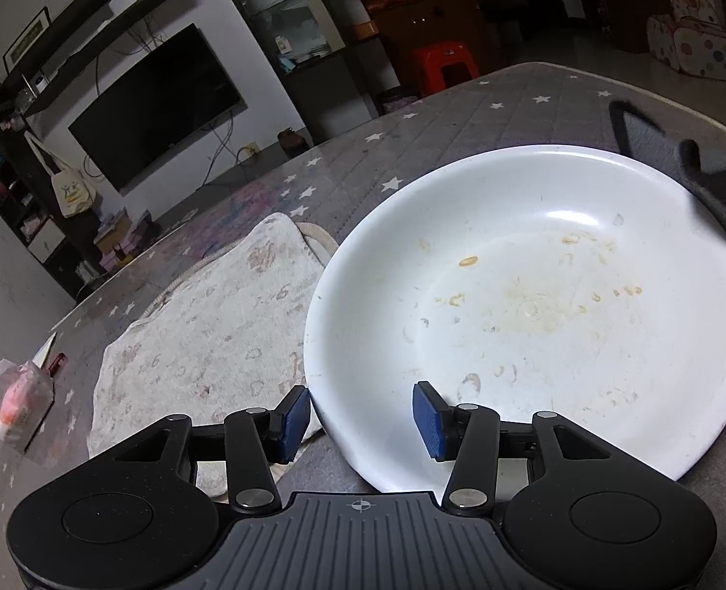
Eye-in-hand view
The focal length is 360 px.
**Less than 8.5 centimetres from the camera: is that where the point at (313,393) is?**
No

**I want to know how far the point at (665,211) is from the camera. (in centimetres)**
It's roughly 14.7 centimetres from the lens.

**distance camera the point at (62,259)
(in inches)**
Roughly 74.5 inches.

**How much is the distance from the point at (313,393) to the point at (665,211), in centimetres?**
My estimate is 21.3 centimetres.

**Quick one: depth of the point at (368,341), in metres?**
Somewhere near 0.188 metres.

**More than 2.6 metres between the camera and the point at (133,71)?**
No

